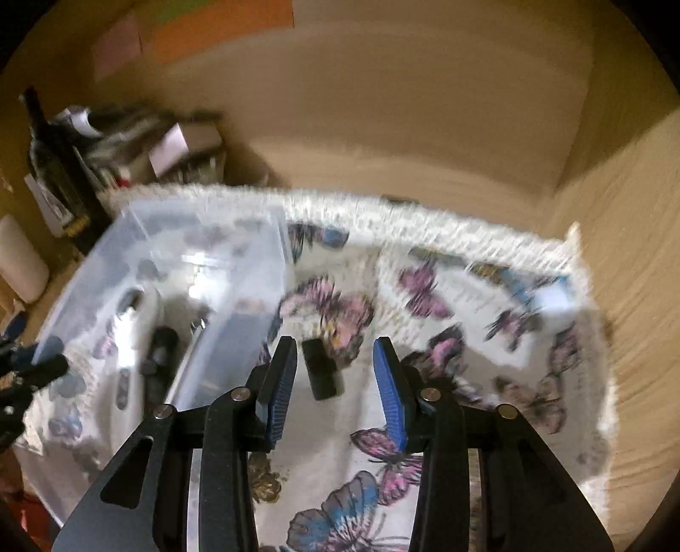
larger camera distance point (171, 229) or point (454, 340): point (171, 229)
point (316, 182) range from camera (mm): 320
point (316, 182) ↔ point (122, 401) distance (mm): 316
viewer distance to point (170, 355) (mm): 160
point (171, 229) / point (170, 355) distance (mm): 130
